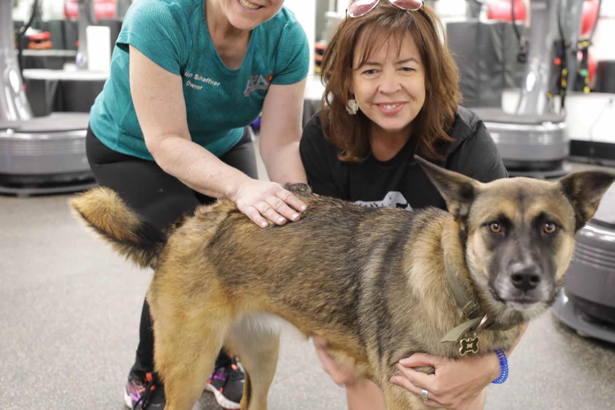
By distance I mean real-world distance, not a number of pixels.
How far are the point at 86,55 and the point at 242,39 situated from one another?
662 centimetres

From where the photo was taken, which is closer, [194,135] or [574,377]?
[194,135]

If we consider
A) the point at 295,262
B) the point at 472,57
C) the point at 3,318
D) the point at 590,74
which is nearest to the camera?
the point at 295,262

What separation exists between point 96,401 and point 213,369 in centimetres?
76

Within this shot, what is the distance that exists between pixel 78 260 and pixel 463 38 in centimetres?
457

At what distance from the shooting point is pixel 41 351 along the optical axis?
2707 millimetres

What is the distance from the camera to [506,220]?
1263mm

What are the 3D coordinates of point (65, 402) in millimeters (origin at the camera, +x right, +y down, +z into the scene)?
(-826, 675, 2326)

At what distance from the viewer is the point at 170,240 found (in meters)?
1.79

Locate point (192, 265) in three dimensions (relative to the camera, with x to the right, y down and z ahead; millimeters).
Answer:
(-292, 153, 1700)

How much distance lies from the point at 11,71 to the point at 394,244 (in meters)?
4.97

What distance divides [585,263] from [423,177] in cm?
125

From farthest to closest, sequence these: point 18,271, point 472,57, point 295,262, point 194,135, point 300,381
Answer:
point 472,57 > point 18,271 > point 300,381 > point 194,135 > point 295,262

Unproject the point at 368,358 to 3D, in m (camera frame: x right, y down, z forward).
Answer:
(0.15, 0.37, 1.58)

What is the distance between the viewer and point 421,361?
1445 mm

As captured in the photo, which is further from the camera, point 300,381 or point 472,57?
point 472,57

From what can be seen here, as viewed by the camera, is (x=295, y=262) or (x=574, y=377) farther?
(x=574, y=377)

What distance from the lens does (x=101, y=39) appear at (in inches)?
302

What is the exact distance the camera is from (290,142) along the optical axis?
82.2 inches

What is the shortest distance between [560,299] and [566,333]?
200 millimetres

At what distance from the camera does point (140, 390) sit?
2219 millimetres

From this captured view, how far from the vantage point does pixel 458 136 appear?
5.90 ft

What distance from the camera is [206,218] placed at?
69.5 inches
